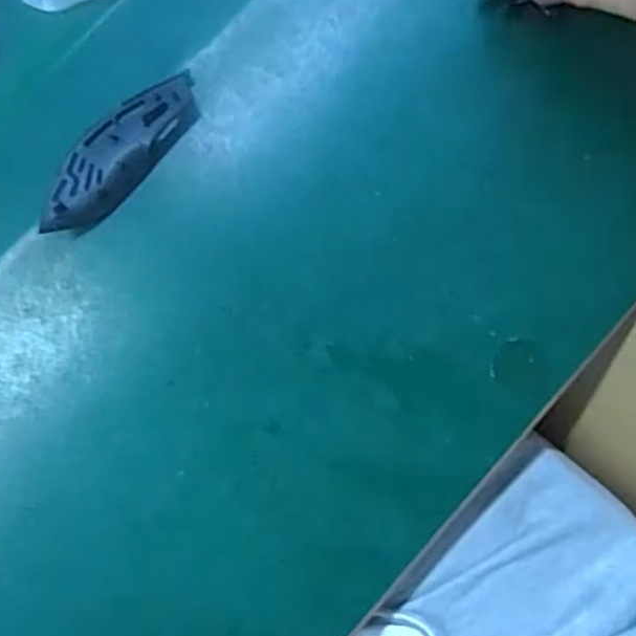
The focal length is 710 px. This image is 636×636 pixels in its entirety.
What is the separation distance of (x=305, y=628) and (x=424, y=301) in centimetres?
16.5

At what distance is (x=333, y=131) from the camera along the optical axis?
1.174 ft

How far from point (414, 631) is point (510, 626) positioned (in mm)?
52

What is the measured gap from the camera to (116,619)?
363 millimetres

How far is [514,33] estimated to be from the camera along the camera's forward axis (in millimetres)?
355

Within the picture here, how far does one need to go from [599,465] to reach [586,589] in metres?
0.090

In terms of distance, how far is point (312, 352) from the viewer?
356 millimetres

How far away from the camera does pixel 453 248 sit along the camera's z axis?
0.356 m

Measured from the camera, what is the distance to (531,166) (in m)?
0.358

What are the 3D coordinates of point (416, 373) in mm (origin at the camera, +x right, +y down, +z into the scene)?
(49, 27, 356)

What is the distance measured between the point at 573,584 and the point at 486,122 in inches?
10.15

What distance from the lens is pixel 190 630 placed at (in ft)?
1.174

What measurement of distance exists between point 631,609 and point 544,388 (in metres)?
0.146

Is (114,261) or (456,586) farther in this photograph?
(456,586)

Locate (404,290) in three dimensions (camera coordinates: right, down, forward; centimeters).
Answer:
(4.4, -1.5, 35.7)

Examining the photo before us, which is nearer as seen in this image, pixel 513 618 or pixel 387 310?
pixel 387 310

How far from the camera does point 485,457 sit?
0.355 metres

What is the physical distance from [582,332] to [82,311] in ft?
0.820

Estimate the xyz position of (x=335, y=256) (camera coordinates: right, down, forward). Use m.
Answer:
(0.009, -0.032, 0.359)

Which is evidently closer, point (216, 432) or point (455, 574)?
point (216, 432)

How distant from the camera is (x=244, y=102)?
35.7 centimetres
